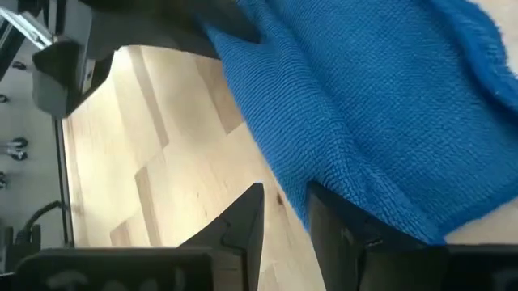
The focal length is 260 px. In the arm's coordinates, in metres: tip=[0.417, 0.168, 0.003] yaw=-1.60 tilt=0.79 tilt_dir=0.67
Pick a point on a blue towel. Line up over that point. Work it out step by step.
Blue towel: pixel (373, 85)
Going straight down, the gripper lands at: (285, 190)
Gap right in the image ≈ 0.037 m
Gap up in the image ≈ 0.040 m
Image right, in the arm's axes = (cos(yaw), sin(yaw)) = (cos(-1.60), sin(-1.60)) = (-0.029, -1.000)
Image up, in the arm's axes = (-sin(yaw), cos(yaw)) = (1.000, -0.029)
Move = gap right × image right + gap up × image up = 0.037 × (-0.029, -1.000) + 0.040 × (1.000, -0.029) = (0.039, -0.038) m
Target = tip + move = (0.417, 0.168) + (0.039, -0.038) = (0.456, 0.130) m
Distance to move = √(0.039² + (-0.038)²) = 0.054 m
Lined up to begin with (within 0.02 m)? 0.054 ≥ 0.02, so no
